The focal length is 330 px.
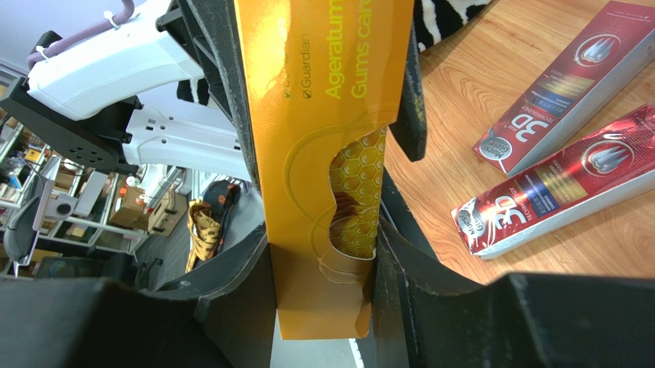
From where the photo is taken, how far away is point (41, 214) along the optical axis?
0.521 meters

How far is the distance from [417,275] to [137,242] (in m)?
4.643

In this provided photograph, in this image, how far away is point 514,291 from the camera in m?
0.034

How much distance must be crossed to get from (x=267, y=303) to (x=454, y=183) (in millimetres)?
375

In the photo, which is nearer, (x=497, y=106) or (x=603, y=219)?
(x=603, y=219)

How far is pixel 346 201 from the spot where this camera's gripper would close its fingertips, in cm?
4.8

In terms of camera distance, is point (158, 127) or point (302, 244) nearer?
point (302, 244)

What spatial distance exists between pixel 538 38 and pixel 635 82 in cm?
12.7

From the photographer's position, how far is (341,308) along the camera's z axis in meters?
0.129

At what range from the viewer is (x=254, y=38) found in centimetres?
7.7

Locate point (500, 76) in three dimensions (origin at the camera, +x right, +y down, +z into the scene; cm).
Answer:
(23.4, -14.0, 43.3)

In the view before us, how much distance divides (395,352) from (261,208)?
69.5 cm

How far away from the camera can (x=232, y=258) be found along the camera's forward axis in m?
0.093

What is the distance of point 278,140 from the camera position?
91mm

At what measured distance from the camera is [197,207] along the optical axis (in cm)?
86.6

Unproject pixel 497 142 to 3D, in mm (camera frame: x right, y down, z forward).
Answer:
(193, -45, 364)

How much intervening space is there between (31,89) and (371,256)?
365 mm

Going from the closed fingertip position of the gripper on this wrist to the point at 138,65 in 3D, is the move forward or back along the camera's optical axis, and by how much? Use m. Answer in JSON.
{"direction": "forward", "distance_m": 0.130}

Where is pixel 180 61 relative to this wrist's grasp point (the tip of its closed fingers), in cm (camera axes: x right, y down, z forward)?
(-11.8, -11.9, 12.4)

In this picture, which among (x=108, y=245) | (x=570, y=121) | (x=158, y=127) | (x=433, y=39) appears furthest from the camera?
(x=108, y=245)

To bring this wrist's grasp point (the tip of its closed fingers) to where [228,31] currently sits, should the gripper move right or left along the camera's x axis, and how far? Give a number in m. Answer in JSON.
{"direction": "left", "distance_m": 0.027}

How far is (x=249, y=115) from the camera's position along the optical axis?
0.307 ft

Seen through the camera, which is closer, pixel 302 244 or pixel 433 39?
pixel 302 244

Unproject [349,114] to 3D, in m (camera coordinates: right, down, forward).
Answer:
(0.007, -0.018, 0.087)

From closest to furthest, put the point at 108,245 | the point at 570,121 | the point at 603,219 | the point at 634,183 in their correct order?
the point at 634,183, the point at 603,219, the point at 570,121, the point at 108,245

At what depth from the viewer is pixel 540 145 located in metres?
0.332

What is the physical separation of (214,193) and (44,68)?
554 mm
